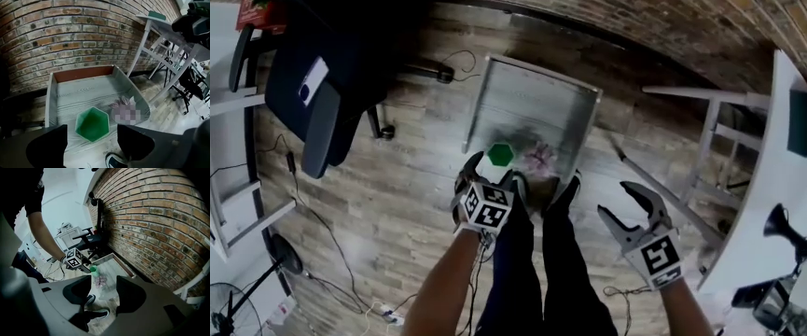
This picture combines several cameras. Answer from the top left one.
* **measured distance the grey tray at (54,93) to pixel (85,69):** 17.4 centimetres
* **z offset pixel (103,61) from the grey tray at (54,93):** 46.2 centimetres
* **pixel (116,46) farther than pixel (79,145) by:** 47.6 centimetres
